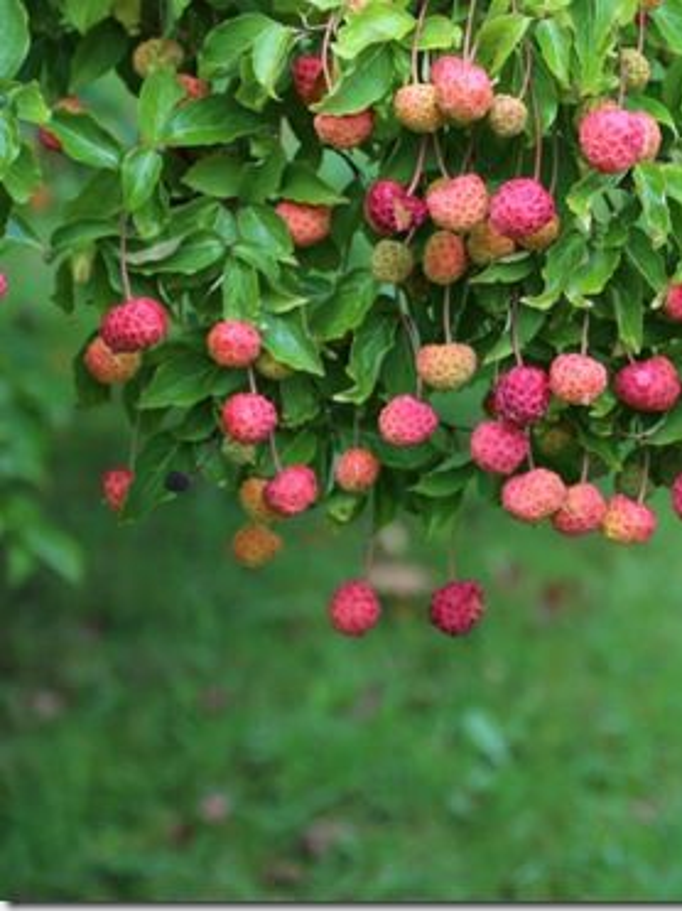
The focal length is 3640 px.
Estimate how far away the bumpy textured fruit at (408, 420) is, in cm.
135.1
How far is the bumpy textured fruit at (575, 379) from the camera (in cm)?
131.8
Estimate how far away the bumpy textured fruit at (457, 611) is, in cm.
142.6
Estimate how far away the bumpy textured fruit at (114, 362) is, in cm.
138.2
